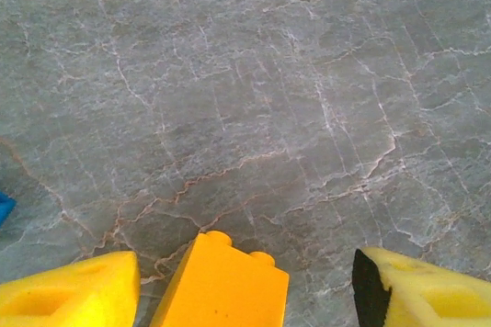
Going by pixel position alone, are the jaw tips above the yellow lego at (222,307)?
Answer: yes
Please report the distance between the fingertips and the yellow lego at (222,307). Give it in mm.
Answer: around 14 mm
